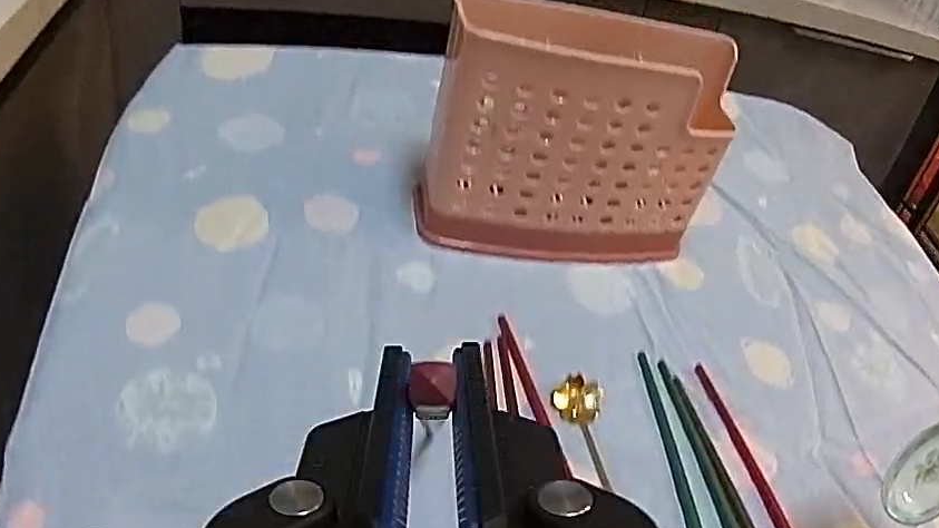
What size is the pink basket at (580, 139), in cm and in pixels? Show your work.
True span ≈ 15.8 cm
Edges: (557, 259), (603, 11)
Apparent span = √((603 − 557)² + (259 − 11)²) = 252 px
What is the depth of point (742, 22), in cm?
87.1
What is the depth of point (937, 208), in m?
1.032
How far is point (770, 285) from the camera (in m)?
0.445
